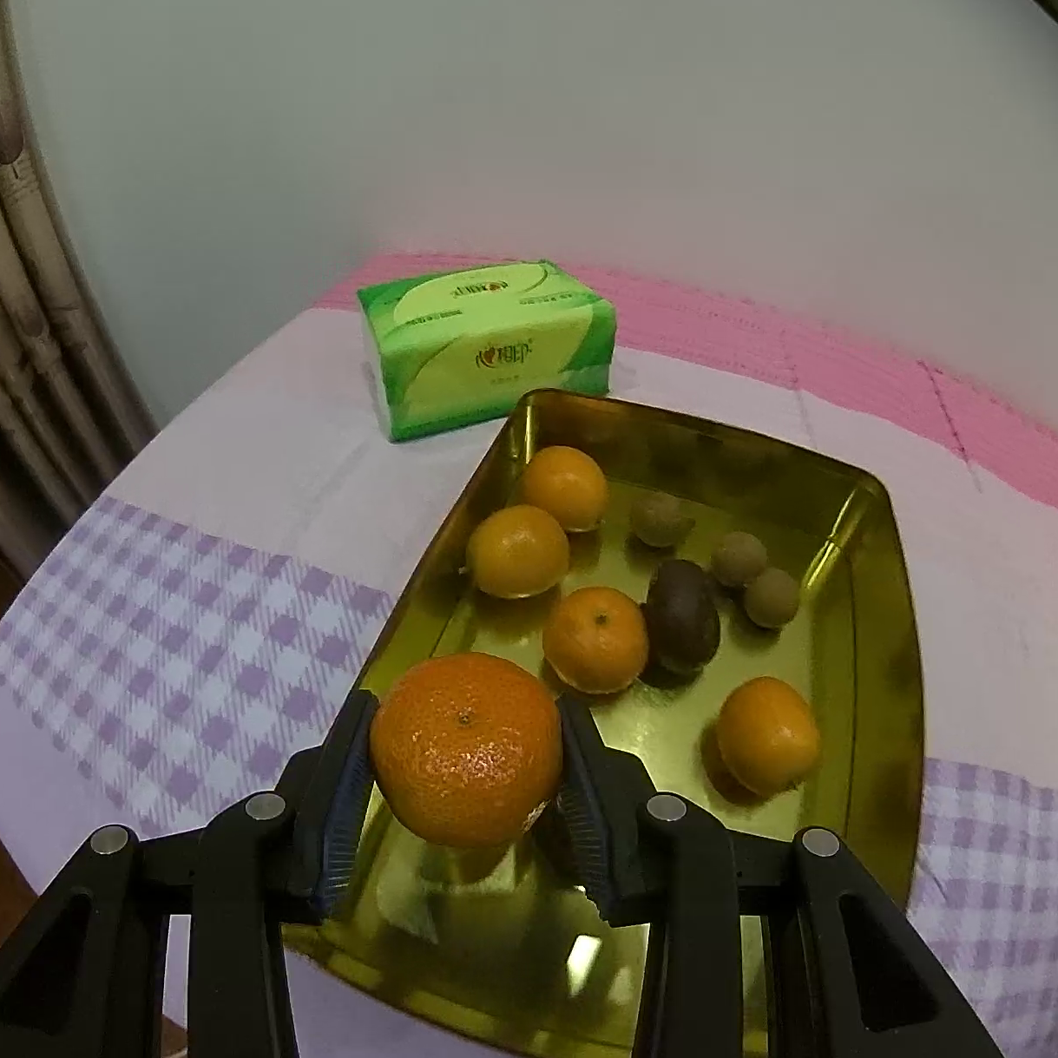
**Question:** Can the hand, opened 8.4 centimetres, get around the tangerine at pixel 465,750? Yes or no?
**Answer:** yes

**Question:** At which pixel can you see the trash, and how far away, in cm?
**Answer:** no trash visible

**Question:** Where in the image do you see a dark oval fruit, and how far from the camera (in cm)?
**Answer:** 679,616, 17.3 centimetres

